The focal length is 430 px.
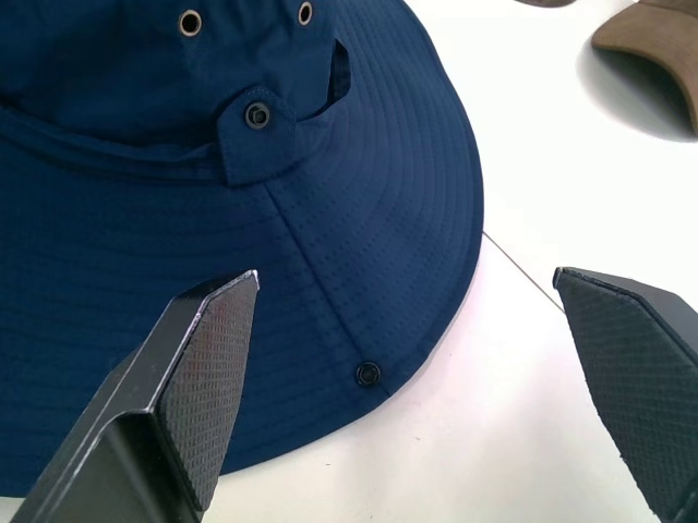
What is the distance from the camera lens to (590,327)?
0.289 ft

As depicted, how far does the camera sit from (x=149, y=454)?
0.199 ft

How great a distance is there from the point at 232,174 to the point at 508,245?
5.59 inches

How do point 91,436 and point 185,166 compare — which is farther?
point 185,166

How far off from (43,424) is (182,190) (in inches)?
3.08

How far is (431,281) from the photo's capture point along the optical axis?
0.586ft

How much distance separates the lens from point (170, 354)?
63mm

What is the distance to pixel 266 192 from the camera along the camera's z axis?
15.3 centimetres

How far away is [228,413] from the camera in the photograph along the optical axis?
81 millimetres

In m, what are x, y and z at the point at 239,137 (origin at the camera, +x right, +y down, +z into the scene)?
(-0.034, -0.040, 0.139)

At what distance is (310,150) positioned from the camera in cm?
16.6

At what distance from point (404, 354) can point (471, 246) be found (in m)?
0.07

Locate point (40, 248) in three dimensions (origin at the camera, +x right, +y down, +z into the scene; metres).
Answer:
(-0.090, -0.004, 0.126)

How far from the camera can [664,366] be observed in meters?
0.07

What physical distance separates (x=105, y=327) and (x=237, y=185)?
2.40 inches

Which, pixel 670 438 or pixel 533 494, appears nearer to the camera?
pixel 670 438

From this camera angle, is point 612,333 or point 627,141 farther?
point 627,141

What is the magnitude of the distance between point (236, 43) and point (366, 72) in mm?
111

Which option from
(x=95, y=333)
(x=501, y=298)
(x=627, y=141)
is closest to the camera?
(x=95, y=333)

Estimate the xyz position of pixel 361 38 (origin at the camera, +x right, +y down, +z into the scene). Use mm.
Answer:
(10, -119, 229)

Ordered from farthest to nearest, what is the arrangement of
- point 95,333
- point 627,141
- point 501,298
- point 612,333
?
point 627,141
point 501,298
point 95,333
point 612,333

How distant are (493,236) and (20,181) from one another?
7.60 inches

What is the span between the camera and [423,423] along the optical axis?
164mm
